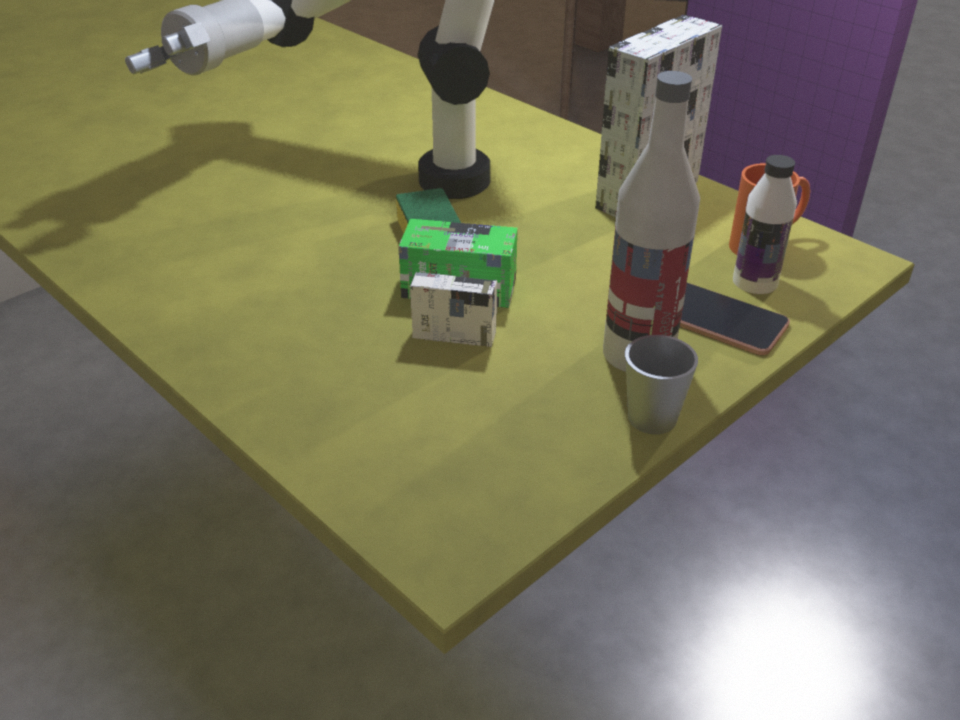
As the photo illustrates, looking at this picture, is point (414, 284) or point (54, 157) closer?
point (414, 284)

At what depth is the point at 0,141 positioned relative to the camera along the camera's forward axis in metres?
1.426

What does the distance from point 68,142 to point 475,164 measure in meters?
0.610

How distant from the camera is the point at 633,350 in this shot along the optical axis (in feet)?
3.027

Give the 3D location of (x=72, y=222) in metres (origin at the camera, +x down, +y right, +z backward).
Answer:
(-0.175, -0.519, -1.243)

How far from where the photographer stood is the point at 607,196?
1.251 meters

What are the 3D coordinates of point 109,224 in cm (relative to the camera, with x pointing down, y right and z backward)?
(-17.2, -47.0, -123.9)

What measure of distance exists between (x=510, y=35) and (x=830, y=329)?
9.795 ft

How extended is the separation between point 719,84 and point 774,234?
1.517m

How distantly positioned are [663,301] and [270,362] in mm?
407

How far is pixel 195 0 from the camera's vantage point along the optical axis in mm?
1923

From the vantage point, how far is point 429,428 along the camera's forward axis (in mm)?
938

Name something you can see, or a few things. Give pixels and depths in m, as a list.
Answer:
- cup [657,393]: 0.892 m
- bottle [653,229]: 0.900 m

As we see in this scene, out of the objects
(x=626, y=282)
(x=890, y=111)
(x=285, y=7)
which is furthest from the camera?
(x=890, y=111)

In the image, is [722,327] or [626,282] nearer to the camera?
[626,282]

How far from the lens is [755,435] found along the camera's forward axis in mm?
1983

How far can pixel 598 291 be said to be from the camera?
3.687 ft

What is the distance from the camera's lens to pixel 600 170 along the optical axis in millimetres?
1239
